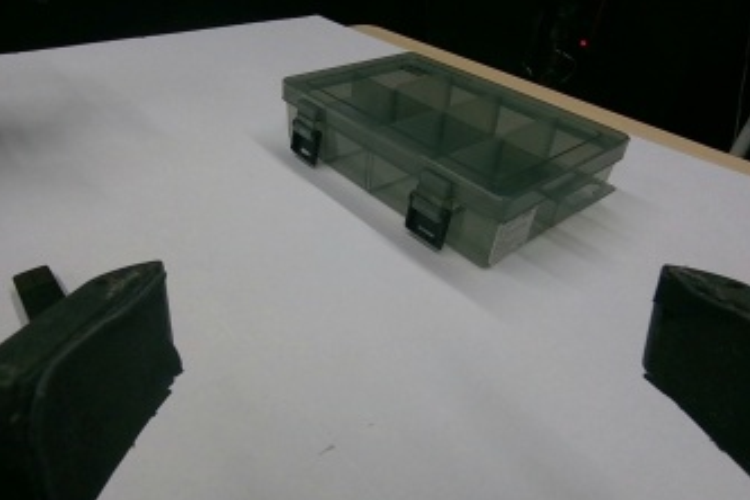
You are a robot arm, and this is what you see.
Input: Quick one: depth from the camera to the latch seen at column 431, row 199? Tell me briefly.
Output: Estimated at 26.3 cm.
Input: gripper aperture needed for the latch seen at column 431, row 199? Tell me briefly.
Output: About 2.4 cm across.
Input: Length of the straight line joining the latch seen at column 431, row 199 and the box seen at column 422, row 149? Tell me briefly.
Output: approx 3.0 cm
